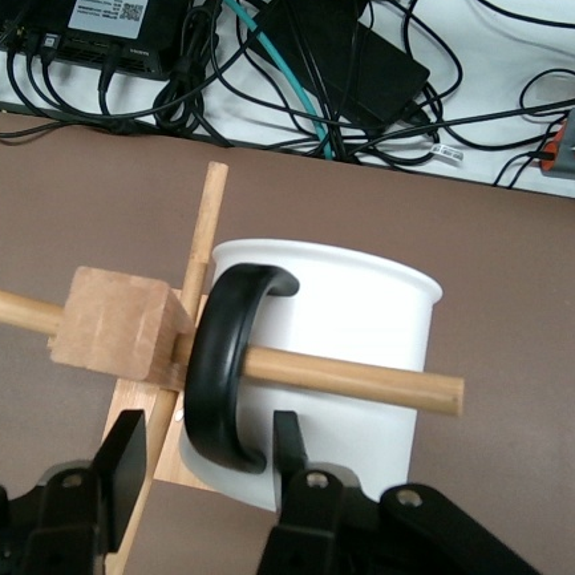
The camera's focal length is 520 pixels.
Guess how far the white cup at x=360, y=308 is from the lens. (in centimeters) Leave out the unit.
17.1
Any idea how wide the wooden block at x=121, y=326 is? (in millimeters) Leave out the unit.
32
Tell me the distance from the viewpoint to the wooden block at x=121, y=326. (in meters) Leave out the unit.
0.131
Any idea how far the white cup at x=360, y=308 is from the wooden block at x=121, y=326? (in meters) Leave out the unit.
0.081
